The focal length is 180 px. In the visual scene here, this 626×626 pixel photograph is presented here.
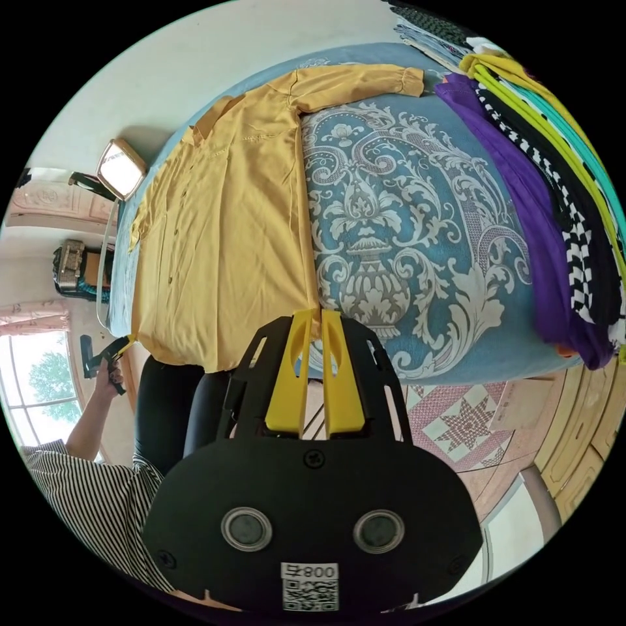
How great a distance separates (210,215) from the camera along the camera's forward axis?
1.054ft

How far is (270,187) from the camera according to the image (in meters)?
0.265

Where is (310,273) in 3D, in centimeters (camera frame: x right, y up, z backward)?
(-0.7, 5.5, -22.8)

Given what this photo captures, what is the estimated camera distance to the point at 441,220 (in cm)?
17.6

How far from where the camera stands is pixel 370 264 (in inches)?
8.24

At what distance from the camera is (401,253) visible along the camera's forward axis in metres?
0.196

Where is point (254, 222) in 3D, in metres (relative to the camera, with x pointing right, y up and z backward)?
(-0.104, 0.160, -0.276)

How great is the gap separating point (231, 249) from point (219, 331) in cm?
14.9

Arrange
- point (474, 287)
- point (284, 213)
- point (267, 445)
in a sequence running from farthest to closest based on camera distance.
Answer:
point (284, 213), point (474, 287), point (267, 445)

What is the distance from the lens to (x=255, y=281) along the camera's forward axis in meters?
0.269

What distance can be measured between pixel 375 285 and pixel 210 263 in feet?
0.993

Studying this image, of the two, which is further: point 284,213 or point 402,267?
point 284,213

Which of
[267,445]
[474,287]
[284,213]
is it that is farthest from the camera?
[284,213]

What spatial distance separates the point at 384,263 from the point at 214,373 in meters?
0.338

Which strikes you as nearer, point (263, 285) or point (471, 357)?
point (471, 357)

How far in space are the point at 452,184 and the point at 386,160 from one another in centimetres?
10.1

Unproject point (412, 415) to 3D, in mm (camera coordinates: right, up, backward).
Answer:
(490, -499, -774)

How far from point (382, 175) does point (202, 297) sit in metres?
0.375

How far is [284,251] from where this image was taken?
0.250m

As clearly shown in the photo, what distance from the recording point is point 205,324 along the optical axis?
0.316 m

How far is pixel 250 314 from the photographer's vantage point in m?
0.273

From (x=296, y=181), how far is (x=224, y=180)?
20.0 cm

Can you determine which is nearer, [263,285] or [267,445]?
[267,445]
